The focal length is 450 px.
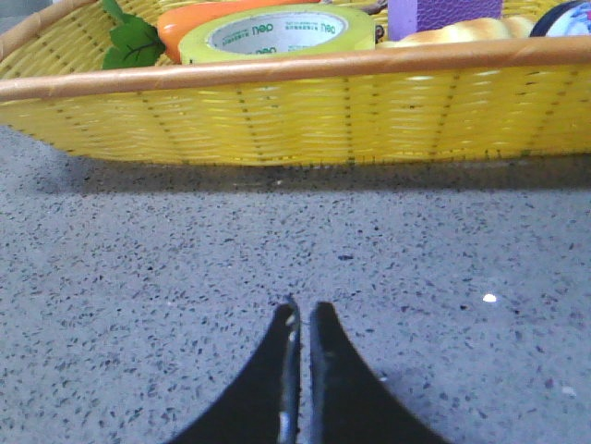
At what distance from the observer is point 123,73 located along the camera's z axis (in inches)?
7.54

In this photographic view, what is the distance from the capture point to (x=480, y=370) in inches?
5.79

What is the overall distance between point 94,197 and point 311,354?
20.2 cm

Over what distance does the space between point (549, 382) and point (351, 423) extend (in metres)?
0.11

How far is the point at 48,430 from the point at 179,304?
5.8cm

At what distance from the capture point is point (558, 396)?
0.453ft

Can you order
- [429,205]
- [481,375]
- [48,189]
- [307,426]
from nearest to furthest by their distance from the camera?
[307,426], [481,375], [429,205], [48,189]

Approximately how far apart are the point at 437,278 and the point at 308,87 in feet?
0.30

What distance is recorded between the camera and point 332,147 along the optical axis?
8.87 inches

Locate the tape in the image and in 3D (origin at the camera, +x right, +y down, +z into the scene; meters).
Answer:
[276, 33], at (-0.015, -0.118, 0.300)

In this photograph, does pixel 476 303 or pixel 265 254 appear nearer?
pixel 476 303

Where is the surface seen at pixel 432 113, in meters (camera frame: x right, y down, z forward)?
(0.057, -0.042, 0.195)

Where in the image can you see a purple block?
(442, 14)

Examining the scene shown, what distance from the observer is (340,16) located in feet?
0.90

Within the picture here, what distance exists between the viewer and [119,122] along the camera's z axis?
221 millimetres

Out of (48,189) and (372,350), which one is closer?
(372,350)

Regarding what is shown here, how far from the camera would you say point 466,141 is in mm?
212

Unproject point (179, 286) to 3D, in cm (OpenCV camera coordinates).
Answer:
(-5.0, 3.1, 19.0)

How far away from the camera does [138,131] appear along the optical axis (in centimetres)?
22.8
